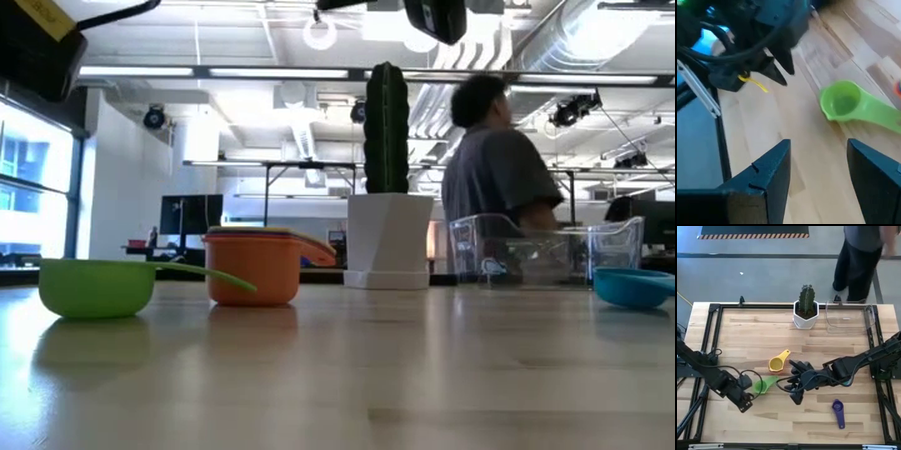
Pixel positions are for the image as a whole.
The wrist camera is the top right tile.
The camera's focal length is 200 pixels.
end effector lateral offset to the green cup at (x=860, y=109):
3 in to the right
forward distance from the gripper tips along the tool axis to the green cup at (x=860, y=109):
7 in
